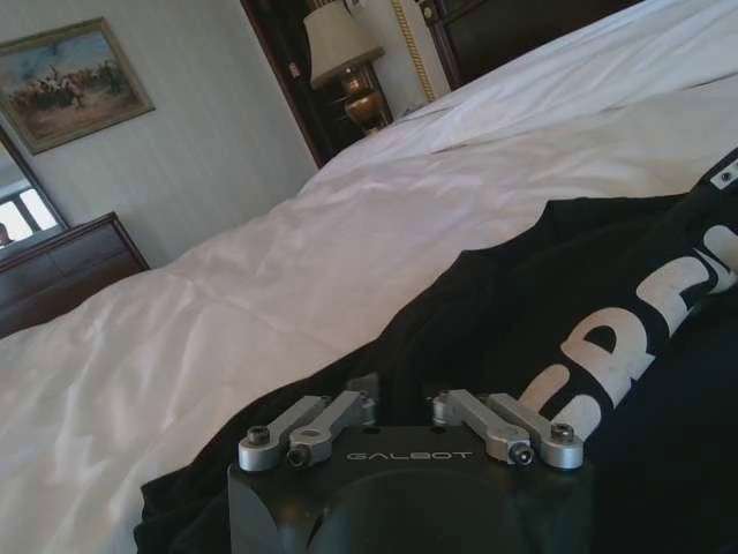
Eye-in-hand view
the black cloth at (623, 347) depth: 0.186 m
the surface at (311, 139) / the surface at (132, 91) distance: 1.253 m
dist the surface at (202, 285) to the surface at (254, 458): 0.643 m
